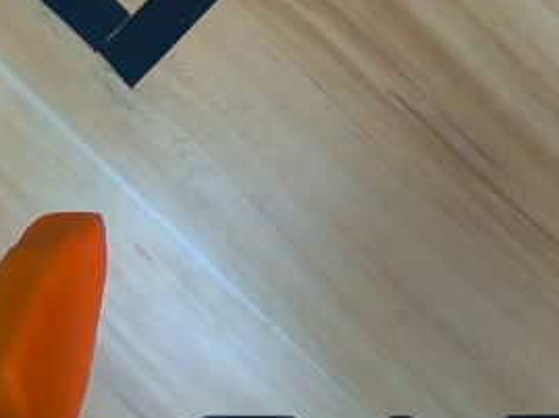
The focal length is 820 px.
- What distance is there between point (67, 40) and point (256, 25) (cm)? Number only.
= 7.4
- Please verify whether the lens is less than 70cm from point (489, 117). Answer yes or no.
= Yes.
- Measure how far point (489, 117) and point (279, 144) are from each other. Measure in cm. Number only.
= 8.1
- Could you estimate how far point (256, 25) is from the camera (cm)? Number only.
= 31.5
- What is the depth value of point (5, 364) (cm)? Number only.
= 9.5
